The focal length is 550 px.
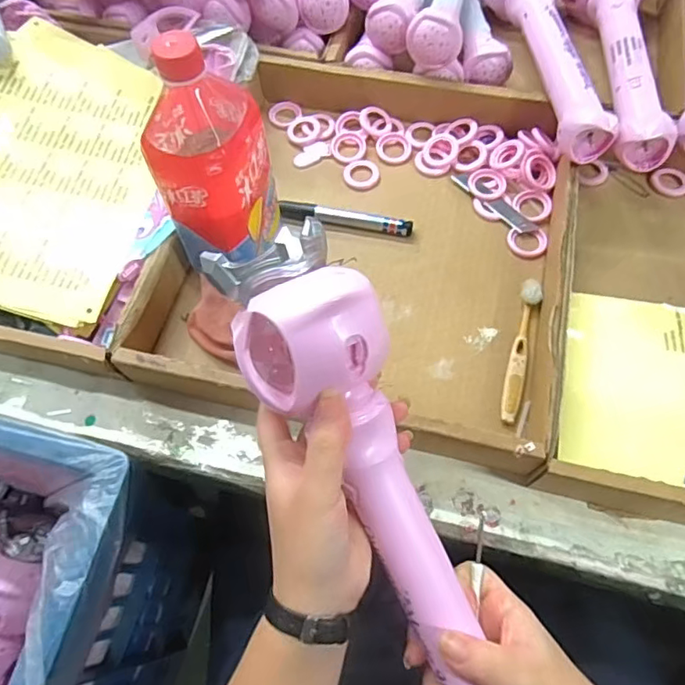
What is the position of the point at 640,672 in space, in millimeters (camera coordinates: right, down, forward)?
(249, 277, 465)

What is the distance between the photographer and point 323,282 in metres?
0.293

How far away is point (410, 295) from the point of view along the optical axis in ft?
1.702

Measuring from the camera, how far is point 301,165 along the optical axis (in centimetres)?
59.6

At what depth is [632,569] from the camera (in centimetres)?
41.4

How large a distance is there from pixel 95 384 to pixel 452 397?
12.30 inches

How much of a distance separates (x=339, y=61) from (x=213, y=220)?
0.282 m

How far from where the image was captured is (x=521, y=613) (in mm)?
344

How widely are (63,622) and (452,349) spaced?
1.195ft

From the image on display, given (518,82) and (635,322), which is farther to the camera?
(518,82)

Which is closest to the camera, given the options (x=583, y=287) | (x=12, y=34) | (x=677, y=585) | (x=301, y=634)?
(x=301, y=634)

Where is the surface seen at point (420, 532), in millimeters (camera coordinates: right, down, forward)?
(45, 111, 324)

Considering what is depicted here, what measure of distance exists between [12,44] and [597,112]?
585 mm

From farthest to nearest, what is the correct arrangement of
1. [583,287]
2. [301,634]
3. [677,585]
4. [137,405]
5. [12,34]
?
[12,34] → [583,287] → [137,405] → [677,585] → [301,634]

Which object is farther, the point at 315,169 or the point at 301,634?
the point at 315,169

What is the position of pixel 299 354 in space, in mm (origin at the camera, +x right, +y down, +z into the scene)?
(-22, 6, 283)

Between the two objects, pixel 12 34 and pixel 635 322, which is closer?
pixel 635 322

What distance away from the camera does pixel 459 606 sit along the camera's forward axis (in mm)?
321

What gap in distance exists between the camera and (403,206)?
56.3 cm

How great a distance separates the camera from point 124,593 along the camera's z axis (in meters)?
0.541

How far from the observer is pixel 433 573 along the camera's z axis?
1.052 feet

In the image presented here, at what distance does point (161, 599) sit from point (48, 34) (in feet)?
2.105

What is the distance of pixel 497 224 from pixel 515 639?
0.369 metres
